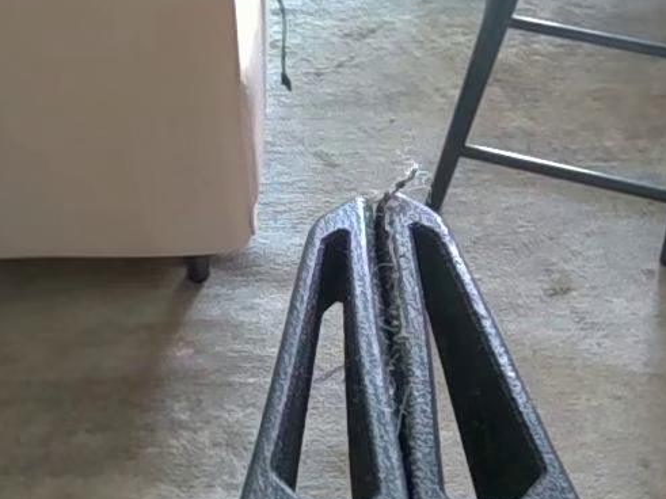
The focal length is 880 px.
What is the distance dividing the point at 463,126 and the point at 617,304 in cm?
34.7

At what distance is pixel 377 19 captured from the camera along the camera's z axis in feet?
5.594

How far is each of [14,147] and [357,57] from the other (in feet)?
2.584

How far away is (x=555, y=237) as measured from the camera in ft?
4.523

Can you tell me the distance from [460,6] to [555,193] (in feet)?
1.641

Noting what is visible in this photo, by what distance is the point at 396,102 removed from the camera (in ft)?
5.134

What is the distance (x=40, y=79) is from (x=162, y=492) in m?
0.537

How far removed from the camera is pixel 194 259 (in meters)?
1.292

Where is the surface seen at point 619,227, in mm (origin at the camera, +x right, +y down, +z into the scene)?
(448, -34, 1391)

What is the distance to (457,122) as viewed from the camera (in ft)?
4.259

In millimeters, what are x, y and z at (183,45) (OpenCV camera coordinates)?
(-156, -210, 903)

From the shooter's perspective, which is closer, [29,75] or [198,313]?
[29,75]

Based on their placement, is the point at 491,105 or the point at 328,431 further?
the point at 491,105

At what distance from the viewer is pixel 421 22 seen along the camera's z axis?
1701mm

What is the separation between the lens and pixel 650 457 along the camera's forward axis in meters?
1.151

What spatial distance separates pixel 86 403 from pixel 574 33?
99.0 centimetres

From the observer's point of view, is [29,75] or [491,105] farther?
[491,105]

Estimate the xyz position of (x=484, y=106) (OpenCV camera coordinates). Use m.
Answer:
(0.265, -0.252, 1.558)

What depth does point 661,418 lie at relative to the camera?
1.185m

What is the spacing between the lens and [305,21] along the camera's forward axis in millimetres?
1696

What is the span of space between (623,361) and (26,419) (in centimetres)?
83.0
